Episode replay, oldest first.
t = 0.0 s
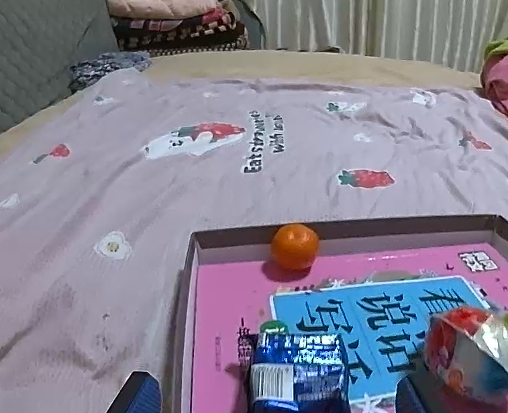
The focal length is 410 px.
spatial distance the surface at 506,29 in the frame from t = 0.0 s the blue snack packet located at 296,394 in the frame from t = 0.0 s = 3.294 m
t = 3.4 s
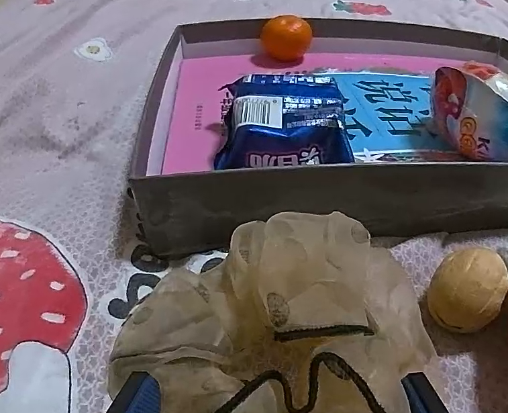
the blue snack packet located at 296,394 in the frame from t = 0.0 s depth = 0.196 m
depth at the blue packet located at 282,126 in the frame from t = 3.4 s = 0.182 m
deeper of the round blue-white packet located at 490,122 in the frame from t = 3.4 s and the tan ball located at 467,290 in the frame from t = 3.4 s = the round blue-white packet
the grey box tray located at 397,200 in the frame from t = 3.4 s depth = 0.156 m
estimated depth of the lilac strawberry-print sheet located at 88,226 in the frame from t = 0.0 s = 0.397 m
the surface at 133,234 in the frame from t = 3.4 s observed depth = 0.168 m
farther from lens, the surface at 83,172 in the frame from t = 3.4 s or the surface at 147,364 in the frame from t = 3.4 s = the surface at 83,172 in the frame from t = 3.4 s
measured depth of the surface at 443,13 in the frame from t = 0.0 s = 2.479 m
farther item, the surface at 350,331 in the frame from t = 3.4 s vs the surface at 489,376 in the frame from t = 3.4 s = the surface at 489,376 in the frame from t = 3.4 s
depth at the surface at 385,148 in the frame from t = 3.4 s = 0.210 m
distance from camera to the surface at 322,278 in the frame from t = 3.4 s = 0.112 m
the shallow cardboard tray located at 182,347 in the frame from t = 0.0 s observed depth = 0.239 m
